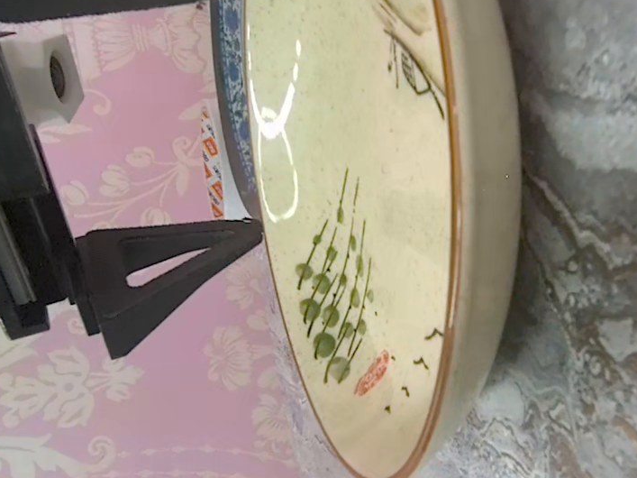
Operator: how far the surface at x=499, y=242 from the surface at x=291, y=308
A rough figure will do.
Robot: Somewhere around 156 mm.
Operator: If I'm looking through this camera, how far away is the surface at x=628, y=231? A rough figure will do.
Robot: Depth: 110 mm.
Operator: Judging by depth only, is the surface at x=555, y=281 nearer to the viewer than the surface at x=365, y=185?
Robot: Yes
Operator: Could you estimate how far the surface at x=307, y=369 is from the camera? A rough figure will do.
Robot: It's roughly 246 mm from the lens.
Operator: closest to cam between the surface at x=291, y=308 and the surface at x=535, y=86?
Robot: The surface at x=535, y=86 is closest.
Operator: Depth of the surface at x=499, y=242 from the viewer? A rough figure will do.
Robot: 116 mm from the camera.
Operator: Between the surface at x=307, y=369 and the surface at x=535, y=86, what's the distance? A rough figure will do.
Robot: Around 147 mm.
